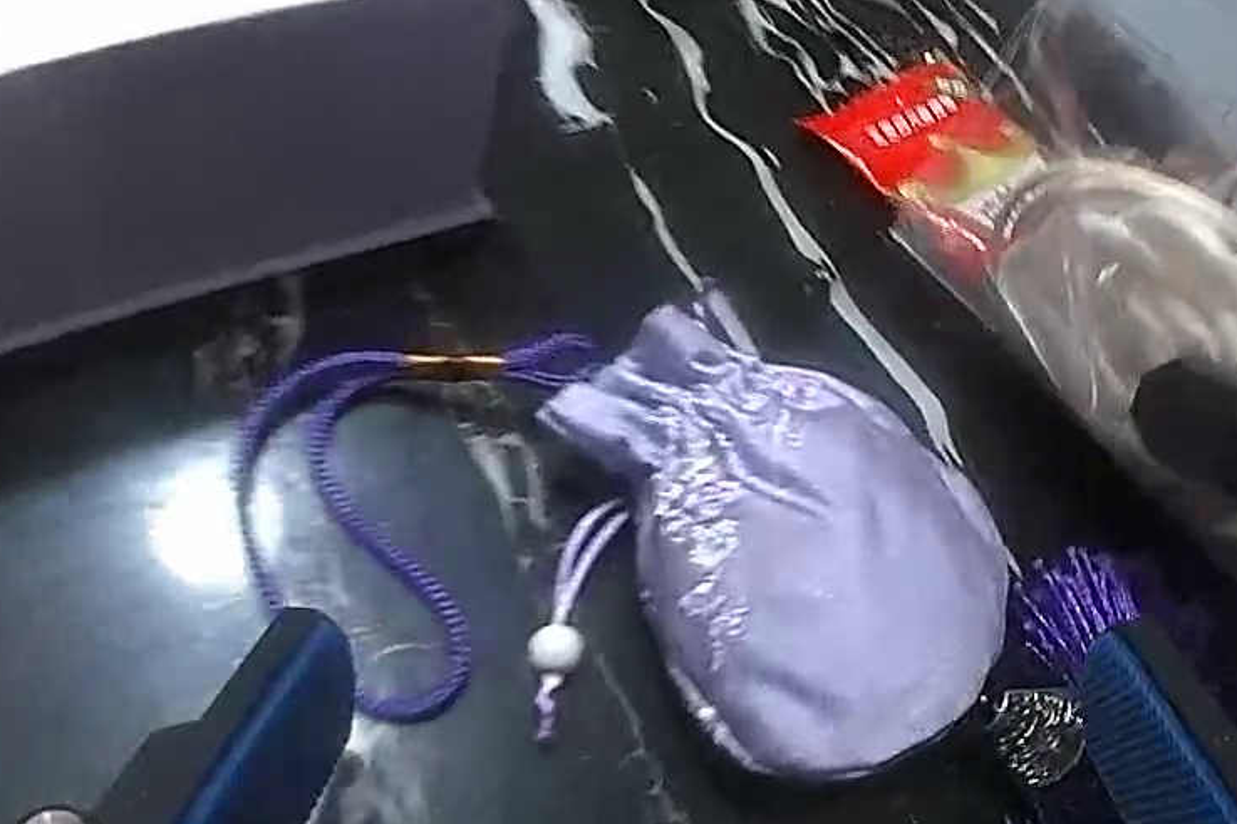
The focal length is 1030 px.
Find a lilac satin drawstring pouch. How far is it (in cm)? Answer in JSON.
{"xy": [818, 570], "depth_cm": 13.9}
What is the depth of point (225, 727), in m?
0.085
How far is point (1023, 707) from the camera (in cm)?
14.9
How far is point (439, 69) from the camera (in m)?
0.163
